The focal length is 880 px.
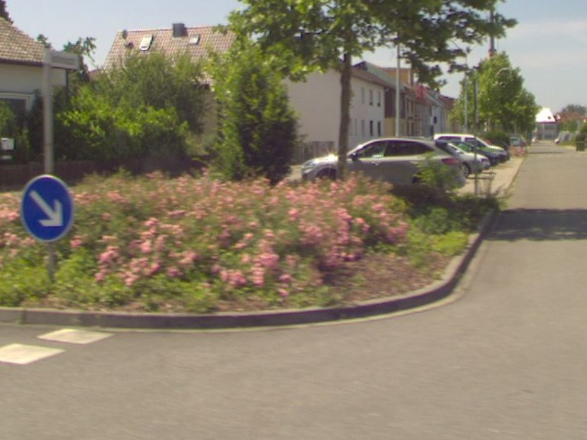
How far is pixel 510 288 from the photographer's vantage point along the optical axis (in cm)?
1009

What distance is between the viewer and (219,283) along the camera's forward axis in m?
8.30

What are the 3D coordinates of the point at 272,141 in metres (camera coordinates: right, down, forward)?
(-0.35, -1.24, 14.33)

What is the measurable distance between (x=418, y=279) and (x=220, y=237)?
2.38 meters

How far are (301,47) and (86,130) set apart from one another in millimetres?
16842

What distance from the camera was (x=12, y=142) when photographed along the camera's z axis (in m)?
28.1

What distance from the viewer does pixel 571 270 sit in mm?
11510

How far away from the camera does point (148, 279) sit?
8428 mm

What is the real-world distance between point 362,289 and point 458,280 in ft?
5.24

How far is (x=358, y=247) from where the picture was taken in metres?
11.4

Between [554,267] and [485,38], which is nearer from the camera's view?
[554,267]

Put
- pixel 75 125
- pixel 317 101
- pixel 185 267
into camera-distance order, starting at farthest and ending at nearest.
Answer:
pixel 317 101 > pixel 75 125 > pixel 185 267

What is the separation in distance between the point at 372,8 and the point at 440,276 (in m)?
9.82

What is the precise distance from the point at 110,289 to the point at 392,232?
181 inches

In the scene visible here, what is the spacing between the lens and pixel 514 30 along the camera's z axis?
18.2 meters

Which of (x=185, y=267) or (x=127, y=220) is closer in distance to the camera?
(x=185, y=267)

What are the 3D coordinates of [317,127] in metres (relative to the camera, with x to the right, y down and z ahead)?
(1.87, -7.14, 69.95)

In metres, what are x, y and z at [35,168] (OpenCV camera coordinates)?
(-8.49, -1.64, 28.51)

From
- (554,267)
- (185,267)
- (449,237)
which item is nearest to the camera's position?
(185,267)

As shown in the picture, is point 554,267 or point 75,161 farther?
point 75,161

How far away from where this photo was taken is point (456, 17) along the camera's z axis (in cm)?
1834

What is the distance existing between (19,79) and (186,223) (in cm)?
2595

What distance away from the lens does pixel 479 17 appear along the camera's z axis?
62.3 ft
